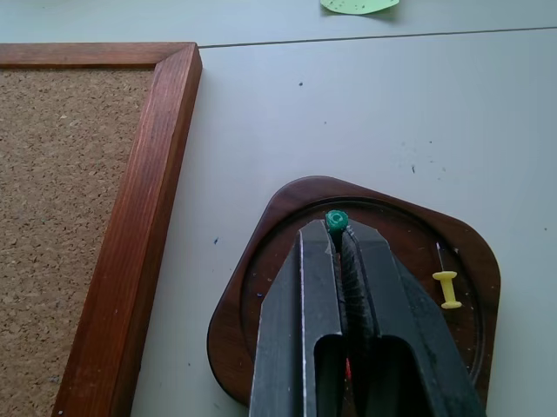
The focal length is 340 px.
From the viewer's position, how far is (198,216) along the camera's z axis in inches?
5.80

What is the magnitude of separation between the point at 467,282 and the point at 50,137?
192 mm

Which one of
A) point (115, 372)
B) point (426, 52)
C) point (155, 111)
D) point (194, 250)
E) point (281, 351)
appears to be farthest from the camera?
point (426, 52)

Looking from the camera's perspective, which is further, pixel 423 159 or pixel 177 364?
pixel 423 159

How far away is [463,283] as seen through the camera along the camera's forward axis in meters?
0.127

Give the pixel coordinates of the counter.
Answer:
(365, 114)

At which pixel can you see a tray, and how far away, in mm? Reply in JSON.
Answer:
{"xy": [474, 255], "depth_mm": 128}

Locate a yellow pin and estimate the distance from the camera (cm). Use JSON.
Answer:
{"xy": [448, 289], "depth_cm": 12.4}

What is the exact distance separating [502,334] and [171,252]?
0.421 ft

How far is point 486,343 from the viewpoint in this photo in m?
0.116

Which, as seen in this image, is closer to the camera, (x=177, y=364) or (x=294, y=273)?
(x=294, y=273)

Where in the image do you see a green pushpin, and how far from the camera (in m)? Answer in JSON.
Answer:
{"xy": [337, 220], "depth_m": 0.094}

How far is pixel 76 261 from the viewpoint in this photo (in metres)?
0.130

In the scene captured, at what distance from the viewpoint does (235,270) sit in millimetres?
128

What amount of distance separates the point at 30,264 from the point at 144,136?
6.9 centimetres

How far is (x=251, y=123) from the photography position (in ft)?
0.552

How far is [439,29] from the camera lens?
203mm

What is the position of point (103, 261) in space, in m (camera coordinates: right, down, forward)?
(-0.065, 0.020, 0.127)

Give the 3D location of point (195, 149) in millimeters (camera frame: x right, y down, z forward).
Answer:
(-38, -28, 162)

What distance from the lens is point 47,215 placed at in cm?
14.0

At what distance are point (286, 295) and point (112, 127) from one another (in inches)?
5.31
